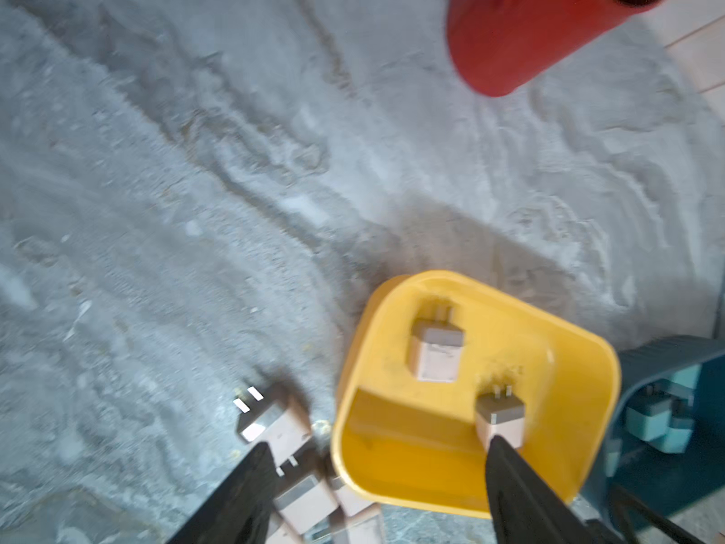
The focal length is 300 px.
> Quick one: depth of the spot at pixel (226, 116)?
0.23 m.
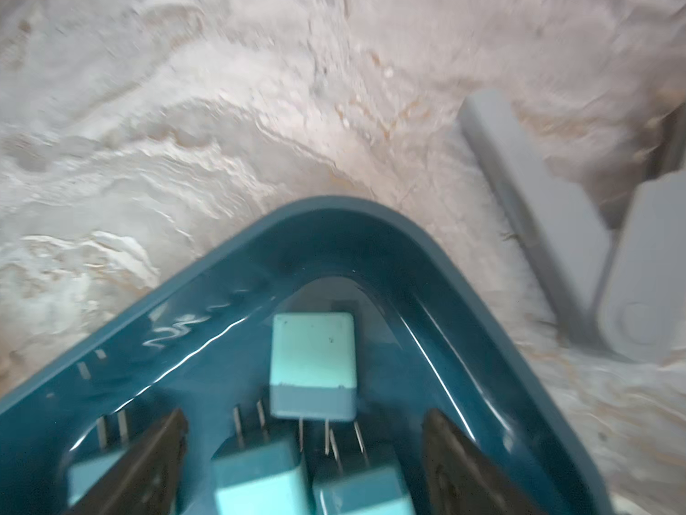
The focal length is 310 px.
> Quick one: depth of the spot at pixel (203, 247)?
0.19 m.
